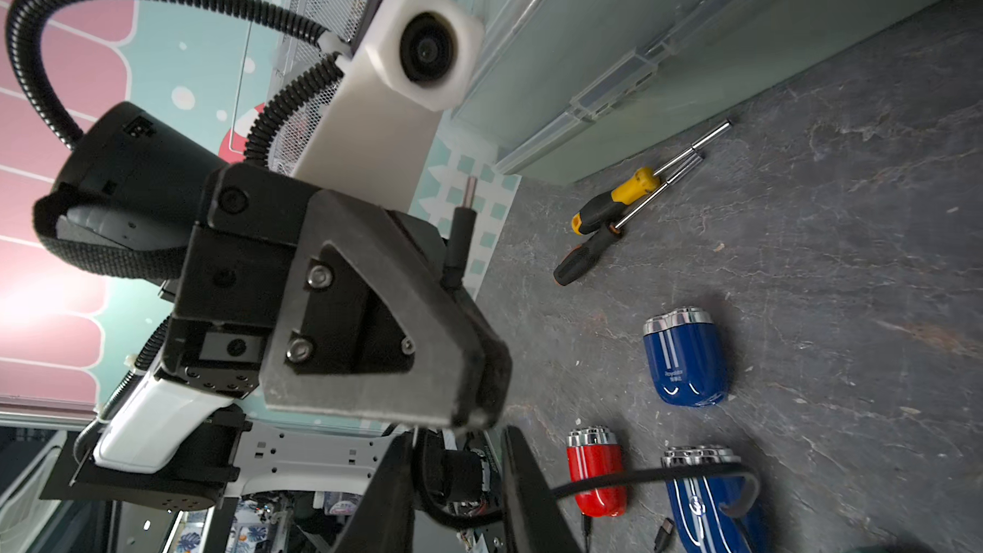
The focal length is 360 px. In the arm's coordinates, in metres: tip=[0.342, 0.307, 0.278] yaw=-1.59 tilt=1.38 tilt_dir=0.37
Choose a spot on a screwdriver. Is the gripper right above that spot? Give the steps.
Screwdriver: pixel (609, 204)
Going straight down, the gripper lands at: (921, 525)
Error right in the image ≈ -0.081 m
Error up in the image ≈ 0.281 m
Image right, in the arm's axes = (cos(yaw), sin(yaw)) = (cos(-1.59), sin(-1.59)) = (-0.019, -1.000)
Image up, in the arm's axes = (-sin(yaw), cos(yaw)) = (1.000, -0.019)
Move = error right · image right + error up · image up = -0.081 · (-0.019, -1.000) + 0.281 · (1.000, -0.019) = (0.283, 0.076) m
Target = tip + move = (0.342, 0.307) + (0.283, 0.076) = (0.625, 0.383) m
Distance to move = √(0.283² + 0.076²) = 0.293 m
Lined up (within 0.02 m)? 0.293 ≥ 0.02, so no
